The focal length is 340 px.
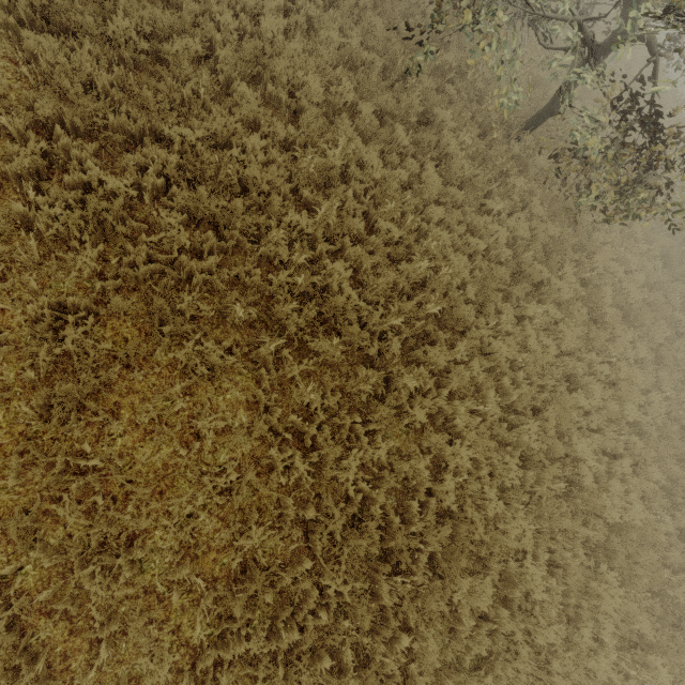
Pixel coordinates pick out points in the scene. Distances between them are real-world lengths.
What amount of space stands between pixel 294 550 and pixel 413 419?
257 centimetres

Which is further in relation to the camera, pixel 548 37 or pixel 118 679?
pixel 548 37

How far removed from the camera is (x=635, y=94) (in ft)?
20.4

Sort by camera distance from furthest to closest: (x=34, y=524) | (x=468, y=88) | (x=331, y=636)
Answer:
1. (x=468, y=88)
2. (x=331, y=636)
3. (x=34, y=524)

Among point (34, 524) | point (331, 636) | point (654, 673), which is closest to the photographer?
point (34, 524)

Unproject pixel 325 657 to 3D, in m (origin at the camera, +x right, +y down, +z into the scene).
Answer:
(-0.20, 3.88, 4.21)

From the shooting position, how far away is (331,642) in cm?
427

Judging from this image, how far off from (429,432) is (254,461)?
2.90m

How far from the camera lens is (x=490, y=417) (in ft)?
21.0

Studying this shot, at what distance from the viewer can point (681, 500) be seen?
8.23 meters

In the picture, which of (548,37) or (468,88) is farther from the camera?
(468,88)

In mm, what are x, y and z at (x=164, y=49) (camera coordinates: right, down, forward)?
(-2931, -4814, 5633)

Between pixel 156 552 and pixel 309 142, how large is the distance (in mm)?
6416

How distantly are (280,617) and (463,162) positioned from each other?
29.6ft

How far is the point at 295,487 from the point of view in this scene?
190 inches

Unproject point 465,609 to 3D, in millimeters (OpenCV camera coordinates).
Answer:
(1823, 3972, 5094)

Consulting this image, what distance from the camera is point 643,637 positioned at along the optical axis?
22.6 feet

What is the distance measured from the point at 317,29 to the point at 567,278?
8.34m

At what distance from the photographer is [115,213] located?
416 centimetres

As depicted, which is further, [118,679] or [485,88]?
[485,88]

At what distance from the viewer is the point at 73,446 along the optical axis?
388 centimetres

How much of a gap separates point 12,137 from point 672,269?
17837 millimetres

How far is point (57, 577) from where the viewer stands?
353 centimetres
